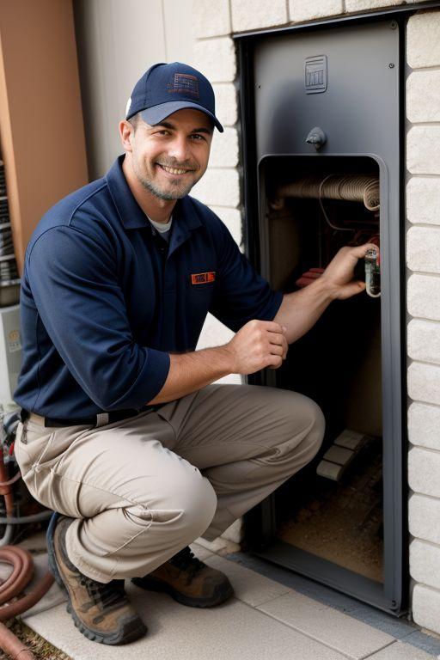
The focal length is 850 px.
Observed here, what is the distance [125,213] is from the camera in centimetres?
248

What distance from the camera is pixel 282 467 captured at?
9.09 feet

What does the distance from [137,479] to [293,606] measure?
0.72 metres

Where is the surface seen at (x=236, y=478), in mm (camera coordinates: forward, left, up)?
(2764, -54, -481)

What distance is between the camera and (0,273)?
10.9ft

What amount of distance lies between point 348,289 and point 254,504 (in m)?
0.77

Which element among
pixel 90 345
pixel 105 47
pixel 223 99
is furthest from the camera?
pixel 105 47

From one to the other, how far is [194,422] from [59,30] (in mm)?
1654

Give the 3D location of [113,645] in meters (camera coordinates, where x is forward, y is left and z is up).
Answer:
(2.51, 0.31, -0.93)

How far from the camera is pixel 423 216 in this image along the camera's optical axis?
2.28 metres

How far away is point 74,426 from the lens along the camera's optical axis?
255 centimetres

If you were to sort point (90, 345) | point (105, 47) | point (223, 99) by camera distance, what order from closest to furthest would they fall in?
point (90, 345)
point (223, 99)
point (105, 47)

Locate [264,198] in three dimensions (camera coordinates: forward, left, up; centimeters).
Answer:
(280, -15, 43)

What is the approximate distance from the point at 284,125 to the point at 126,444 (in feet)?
3.53

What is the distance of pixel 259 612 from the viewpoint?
266 centimetres

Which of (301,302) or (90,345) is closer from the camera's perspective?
(90,345)

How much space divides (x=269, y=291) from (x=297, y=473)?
2.67 ft

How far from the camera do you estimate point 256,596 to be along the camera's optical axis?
275cm

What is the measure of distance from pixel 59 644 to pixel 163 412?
752 millimetres

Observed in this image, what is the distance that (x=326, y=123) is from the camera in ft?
8.18

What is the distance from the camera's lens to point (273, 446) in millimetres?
2738

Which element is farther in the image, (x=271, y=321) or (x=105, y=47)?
(x=105, y=47)
